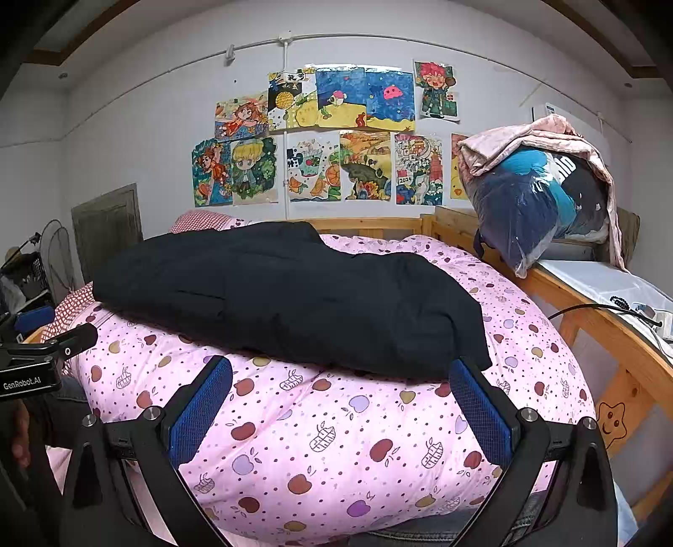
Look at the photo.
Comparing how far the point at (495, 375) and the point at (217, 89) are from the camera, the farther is the point at (217, 89).
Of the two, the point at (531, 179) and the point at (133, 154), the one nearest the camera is the point at (531, 179).
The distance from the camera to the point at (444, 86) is 100.4 centimetres.
